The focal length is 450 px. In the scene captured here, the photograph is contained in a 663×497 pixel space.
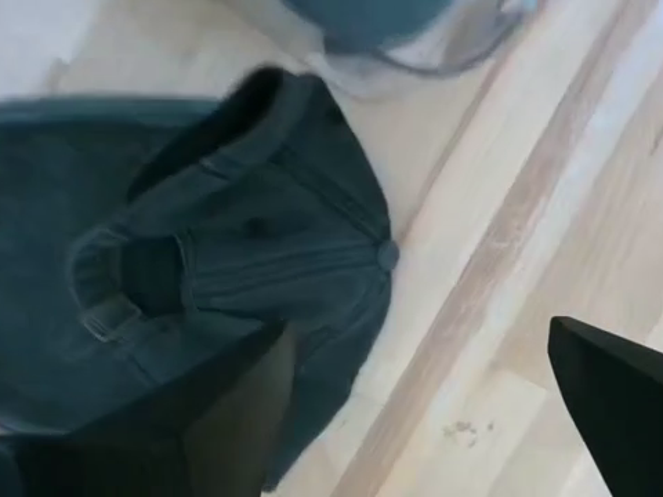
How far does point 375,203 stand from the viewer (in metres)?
0.240

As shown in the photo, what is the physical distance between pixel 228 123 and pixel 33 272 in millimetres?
123

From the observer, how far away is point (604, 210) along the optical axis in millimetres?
271

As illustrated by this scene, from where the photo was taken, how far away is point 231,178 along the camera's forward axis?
7.97 inches

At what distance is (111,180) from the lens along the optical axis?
209 mm

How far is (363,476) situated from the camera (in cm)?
28.1

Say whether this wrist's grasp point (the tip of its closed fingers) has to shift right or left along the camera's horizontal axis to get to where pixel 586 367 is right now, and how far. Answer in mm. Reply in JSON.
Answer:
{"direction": "right", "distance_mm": 30}

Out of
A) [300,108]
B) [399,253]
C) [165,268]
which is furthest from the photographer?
[399,253]

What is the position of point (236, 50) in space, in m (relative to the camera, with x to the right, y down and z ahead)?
(-0.050, -0.105, 0.244)

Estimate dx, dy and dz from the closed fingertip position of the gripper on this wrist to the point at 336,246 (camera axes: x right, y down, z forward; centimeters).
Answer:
(-1.8, -2.1, 13.0)

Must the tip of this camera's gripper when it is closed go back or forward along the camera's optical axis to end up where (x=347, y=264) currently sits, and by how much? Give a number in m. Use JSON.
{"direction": "forward", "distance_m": 0.131}

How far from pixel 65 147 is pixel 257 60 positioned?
0.103 meters

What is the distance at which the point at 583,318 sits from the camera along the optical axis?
280 mm

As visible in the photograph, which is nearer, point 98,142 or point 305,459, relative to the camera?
point 98,142

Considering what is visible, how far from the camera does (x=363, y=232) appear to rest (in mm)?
238

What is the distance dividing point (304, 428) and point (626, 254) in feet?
0.761

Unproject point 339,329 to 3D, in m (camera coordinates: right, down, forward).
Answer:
(0.005, 0.044, 0.244)

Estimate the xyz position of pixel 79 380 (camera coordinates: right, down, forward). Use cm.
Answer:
(-12.3, 6.5, 23.1)

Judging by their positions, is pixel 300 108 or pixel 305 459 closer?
pixel 300 108

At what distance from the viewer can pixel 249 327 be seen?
246 mm

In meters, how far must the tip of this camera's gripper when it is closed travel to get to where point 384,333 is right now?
0.166

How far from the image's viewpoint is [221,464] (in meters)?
0.071

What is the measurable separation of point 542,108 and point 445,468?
0.237m

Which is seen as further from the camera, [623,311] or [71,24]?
[623,311]

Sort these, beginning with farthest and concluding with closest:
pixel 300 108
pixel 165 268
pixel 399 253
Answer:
pixel 399 253, pixel 165 268, pixel 300 108

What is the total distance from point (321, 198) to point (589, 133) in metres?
0.174

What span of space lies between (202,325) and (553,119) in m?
0.236
